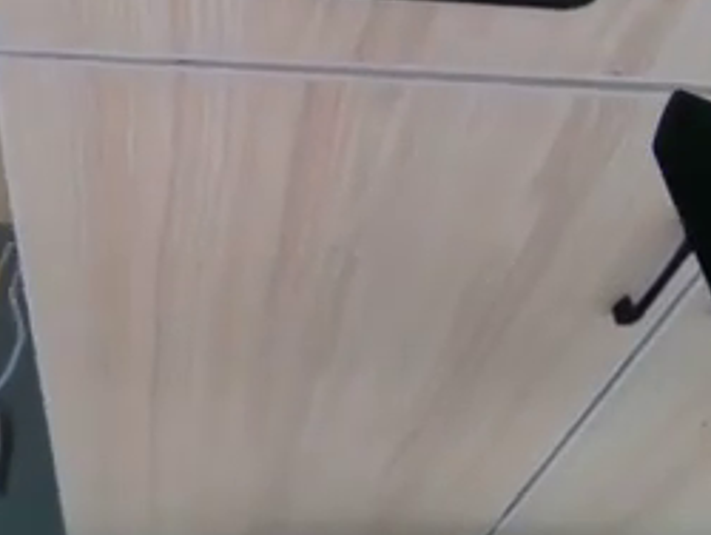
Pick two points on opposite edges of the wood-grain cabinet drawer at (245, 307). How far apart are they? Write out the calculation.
Real size ≈ 40.3 cm
Edges: (31, 304), (609, 313)
Apparent size = √((609 − 31)² + (313 − 304)²) = 578 px
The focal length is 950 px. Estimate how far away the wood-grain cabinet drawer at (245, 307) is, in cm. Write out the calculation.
Distance from the camera = focal length × real size / apparent size = 950 × 40.3 / 578 = 66.2 cm
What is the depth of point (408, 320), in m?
0.674
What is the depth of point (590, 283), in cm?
64.2
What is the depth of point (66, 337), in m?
0.685
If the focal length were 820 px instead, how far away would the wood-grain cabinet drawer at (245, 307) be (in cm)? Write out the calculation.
Distance from the camera = focal length × real size / apparent size = 820 × 40.3 / 578 = 57.2 cm
